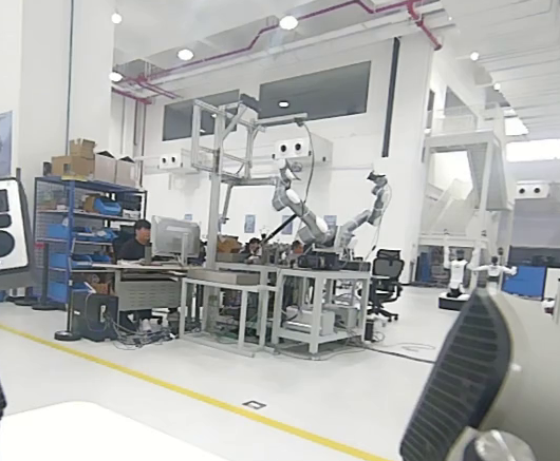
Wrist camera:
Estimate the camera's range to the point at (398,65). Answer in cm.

Approximately 690.7cm

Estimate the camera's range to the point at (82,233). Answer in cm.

Approximately 511.4cm

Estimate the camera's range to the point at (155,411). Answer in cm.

Approximately 254.2cm

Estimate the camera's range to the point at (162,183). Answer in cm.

Approximately 655.0cm

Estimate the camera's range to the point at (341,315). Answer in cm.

Approximately 488.0cm

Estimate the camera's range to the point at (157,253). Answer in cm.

Approximately 464.9cm

